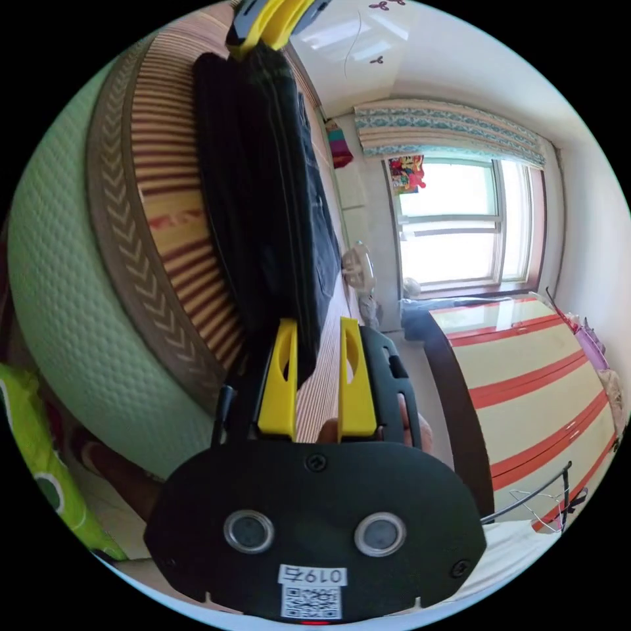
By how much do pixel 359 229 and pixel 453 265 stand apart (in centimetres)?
173.9

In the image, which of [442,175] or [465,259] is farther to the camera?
[465,259]

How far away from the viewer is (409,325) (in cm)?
260.8

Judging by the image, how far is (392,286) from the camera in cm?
270.9

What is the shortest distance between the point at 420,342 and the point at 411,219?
1899 mm

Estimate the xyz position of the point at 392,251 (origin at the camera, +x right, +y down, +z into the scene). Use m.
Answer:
(1.075, -1.019, 2.446)

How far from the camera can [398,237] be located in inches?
89.80

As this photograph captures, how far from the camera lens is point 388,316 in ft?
9.707

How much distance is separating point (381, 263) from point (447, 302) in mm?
1119

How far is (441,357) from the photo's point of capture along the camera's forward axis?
184.6cm

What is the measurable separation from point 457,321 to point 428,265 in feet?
3.838

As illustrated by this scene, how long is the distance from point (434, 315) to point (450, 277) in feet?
3.606

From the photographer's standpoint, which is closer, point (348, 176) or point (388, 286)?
point (348, 176)

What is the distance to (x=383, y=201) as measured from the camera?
2.099 meters

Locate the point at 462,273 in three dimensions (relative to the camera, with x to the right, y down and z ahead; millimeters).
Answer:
(2480, -829, 2562)

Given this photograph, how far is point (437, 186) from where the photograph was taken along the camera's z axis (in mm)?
1973

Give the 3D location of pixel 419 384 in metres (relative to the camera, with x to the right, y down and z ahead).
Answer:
(1.308, 0.802, 2.108)

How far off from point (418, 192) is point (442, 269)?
129.5 centimetres

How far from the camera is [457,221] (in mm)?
2183

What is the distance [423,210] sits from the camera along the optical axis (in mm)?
2224
